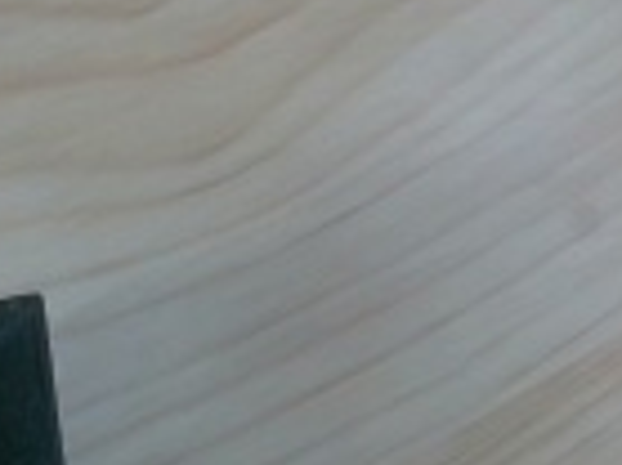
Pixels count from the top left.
Query: How far away from the viewer does the spot at pixel (534, 114) sit? A rough figure will do. Write numbers in words.
Result: thirteen centimetres
Query: What is the Euclidean distance between the spot at pixel (46, 181) and the spot at pixel (601, 29)? A rough figure will do. Write numbers in words.
Result: eight centimetres
Query: What's the depth to the spot at pixel (601, 29)? A rough figure will do. Write numbers in words.
Result: fourteen centimetres
Query: Find the real distance, not the image one, between the spot at pixel (543, 154) and the spot at pixel (190, 127). A rough figure will do. Write numbers in words.
Result: five centimetres
Query: Say how far the spot at pixel (378, 114) is from the spot at pixel (534, 114). A rough figure will do. Write numbers in words.
Result: two centimetres
Query: distance from camera to the spot at pixel (190, 127)? A rough figure will do. Write numbers in words.
Result: thirteen centimetres
Query: distance from camera to the spot at pixel (534, 2)? A rough figure will do. Write numbers in words.
Result: fourteen centimetres
Query: From where this photo was taken, how far away is the spot at pixel (543, 154)? A rough figure will do. Write numbers in words.
Result: thirteen centimetres
